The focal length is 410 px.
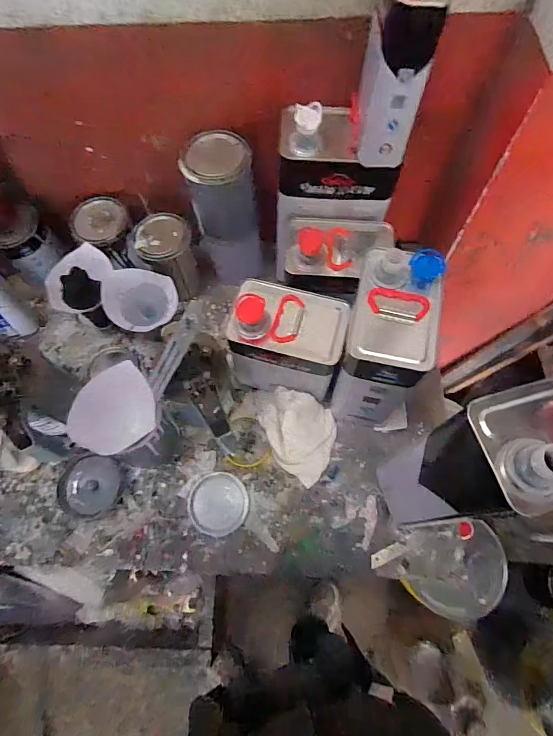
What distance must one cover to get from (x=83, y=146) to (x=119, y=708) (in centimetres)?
146.9

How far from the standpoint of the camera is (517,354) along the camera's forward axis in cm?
93.8

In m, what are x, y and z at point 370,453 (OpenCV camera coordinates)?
(0.157, 0.143, 0.684)

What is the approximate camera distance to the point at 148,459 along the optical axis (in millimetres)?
674

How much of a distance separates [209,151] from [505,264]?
56.8 cm

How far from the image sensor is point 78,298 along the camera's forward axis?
2.388 ft

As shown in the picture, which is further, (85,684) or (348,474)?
(85,684)

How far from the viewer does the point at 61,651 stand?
0.63 meters

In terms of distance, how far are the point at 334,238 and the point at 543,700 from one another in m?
1.14

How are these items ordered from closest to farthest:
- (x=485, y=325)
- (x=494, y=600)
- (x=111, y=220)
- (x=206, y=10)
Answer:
(x=206, y=10), (x=111, y=220), (x=485, y=325), (x=494, y=600)

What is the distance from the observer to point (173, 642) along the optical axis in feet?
2.47

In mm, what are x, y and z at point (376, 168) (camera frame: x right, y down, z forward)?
(137, -272, 556)

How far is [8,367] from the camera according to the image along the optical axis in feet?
1.84

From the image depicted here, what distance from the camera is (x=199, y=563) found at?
63.2 cm

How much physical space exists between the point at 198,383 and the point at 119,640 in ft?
1.75

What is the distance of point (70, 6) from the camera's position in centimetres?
48.8

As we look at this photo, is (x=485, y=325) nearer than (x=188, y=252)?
No

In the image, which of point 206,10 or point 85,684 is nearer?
point 206,10

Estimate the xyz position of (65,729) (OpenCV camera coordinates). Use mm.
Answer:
(-617, 1059, 1195)

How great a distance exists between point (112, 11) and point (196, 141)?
16.8 centimetres

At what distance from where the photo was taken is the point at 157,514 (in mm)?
652

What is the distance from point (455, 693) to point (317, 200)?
110.2 centimetres

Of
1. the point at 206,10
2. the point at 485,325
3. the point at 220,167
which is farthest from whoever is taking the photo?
the point at 485,325
